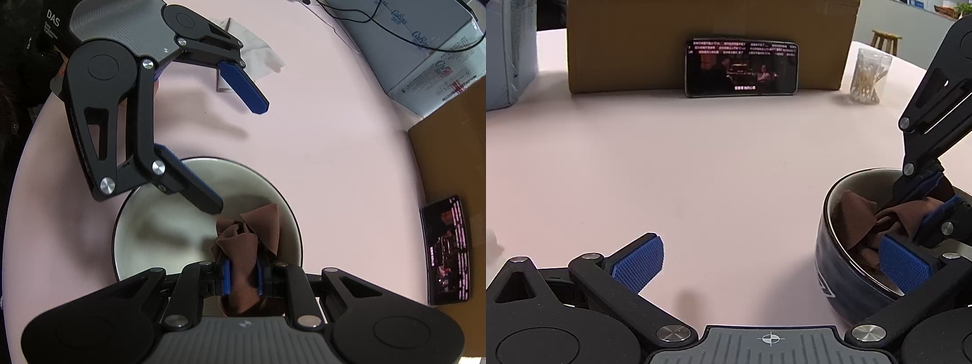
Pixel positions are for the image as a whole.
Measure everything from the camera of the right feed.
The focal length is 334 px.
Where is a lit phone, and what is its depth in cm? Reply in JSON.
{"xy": [741, 67], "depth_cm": 43.1}
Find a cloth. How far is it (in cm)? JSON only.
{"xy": [860, 217], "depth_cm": 17.4}
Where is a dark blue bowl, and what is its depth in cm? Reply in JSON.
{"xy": [831, 248], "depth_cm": 13.9}
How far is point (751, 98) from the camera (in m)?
0.440
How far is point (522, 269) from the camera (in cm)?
7.3
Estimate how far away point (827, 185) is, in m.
0.279
